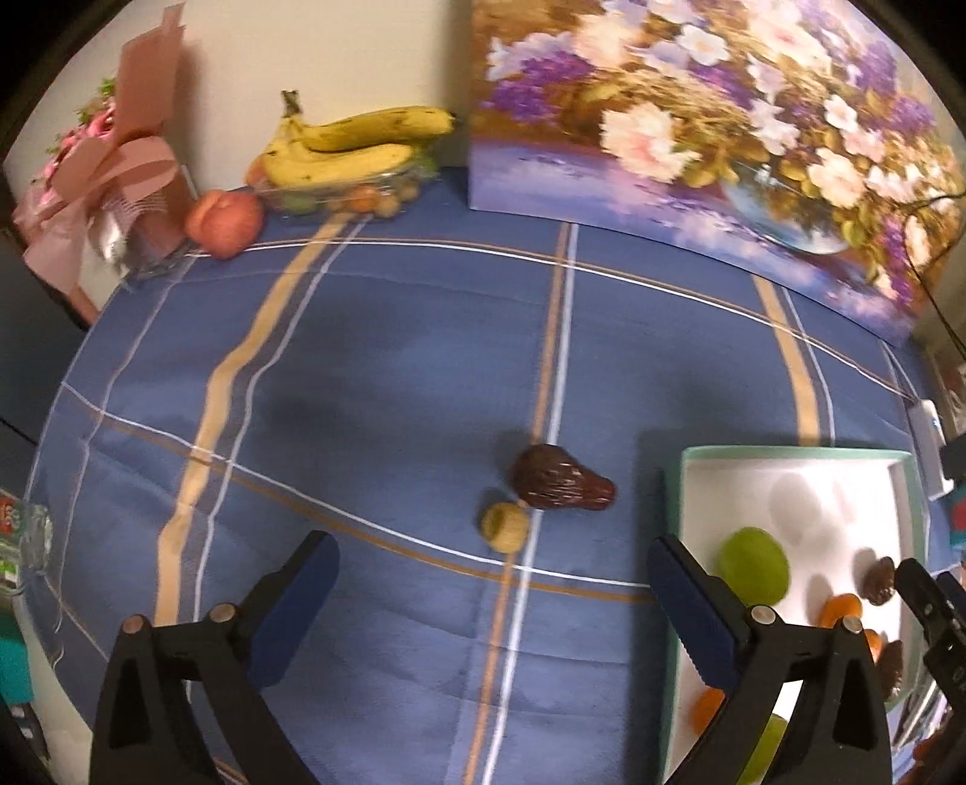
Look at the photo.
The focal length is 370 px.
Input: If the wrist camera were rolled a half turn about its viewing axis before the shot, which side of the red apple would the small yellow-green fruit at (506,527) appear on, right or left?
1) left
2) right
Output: 1
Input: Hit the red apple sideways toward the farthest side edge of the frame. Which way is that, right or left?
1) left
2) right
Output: 2
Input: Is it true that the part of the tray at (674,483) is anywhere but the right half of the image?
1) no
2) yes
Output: 1
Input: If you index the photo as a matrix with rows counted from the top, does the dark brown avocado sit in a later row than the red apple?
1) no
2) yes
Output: 2
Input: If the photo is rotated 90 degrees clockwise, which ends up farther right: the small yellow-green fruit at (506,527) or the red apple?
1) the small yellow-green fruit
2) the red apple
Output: 2
